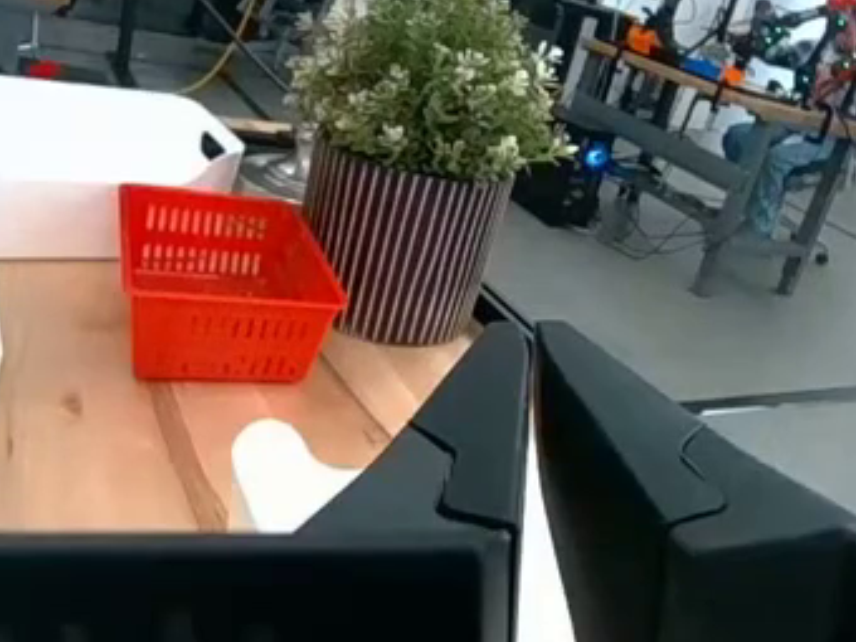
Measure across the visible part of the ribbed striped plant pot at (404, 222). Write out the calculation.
Physical size ~ 10.6 cm
Opposite edges: (317, 234), (482, 269)
Size in pixels = sqrt((482 - 317)**2 + (269 - 234)**2) = 169 px
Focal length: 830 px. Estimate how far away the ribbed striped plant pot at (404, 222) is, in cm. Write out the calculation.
Distance = focal length * physical size / size in pixels = 830 * 10.6 / 169 = 52.1 cm
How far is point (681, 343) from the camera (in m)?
2.829
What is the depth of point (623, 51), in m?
3.804
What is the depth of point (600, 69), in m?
4.229
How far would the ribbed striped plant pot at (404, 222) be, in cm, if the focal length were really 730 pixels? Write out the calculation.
Distance = focal length * physical size / size in pixels = 730 * 10.6 / 169 = 45.8 cm
